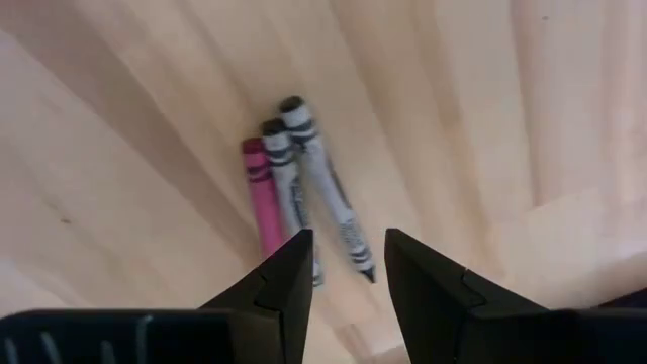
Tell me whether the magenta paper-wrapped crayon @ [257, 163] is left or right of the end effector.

My answer: left.

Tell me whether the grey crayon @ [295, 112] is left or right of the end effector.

My answer: left.

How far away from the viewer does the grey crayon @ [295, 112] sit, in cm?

Somewhere near 11.0 cm.

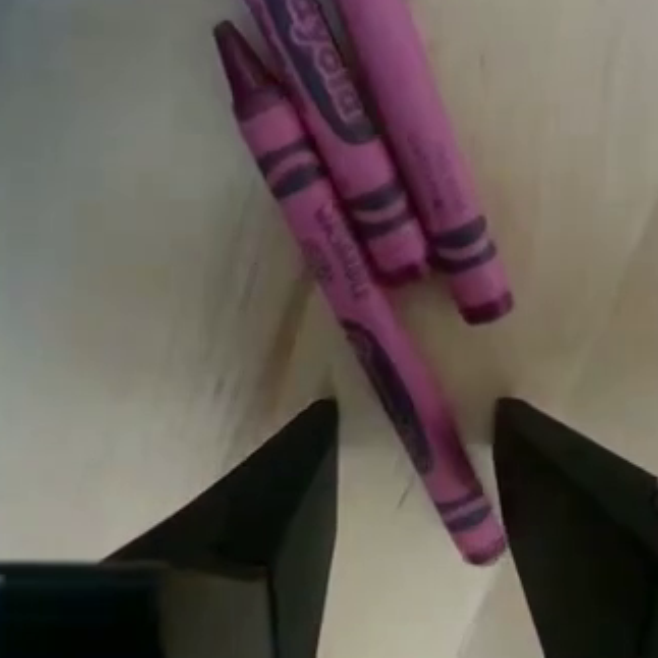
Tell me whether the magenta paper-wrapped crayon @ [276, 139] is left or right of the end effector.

My answer: left.

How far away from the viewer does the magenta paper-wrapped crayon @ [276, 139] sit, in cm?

Somewhere near 8.9 cm.

